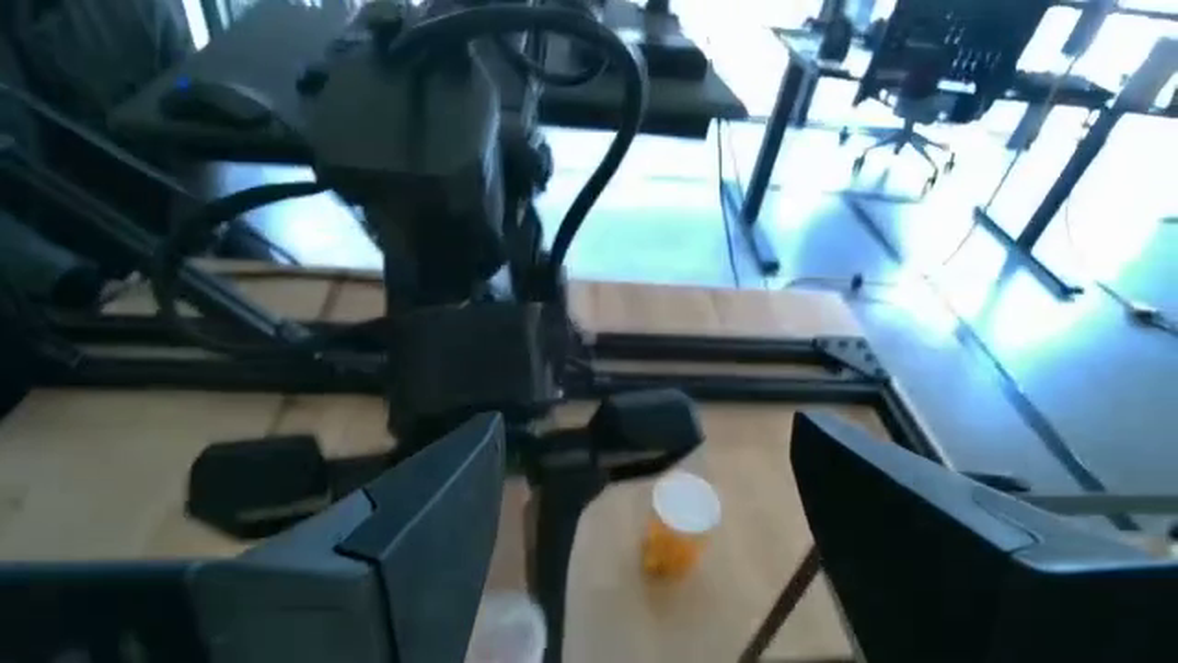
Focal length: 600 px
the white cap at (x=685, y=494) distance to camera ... 39 centimetres
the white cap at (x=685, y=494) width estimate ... 4 centimetres
